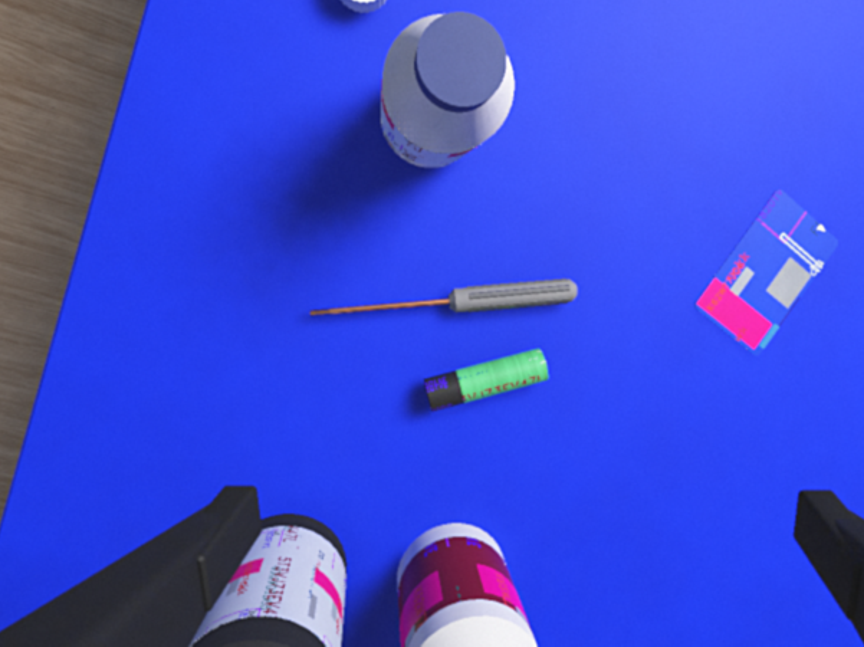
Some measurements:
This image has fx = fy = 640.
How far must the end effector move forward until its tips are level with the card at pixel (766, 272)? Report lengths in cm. roughly 26.8 cm
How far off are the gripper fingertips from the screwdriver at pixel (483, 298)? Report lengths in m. roughly 0.218 m
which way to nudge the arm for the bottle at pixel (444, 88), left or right left
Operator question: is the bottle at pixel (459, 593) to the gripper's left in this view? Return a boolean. true
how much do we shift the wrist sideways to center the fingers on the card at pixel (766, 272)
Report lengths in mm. right: 144 mm
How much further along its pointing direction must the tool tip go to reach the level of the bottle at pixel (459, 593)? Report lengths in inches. roughly 5.6 in
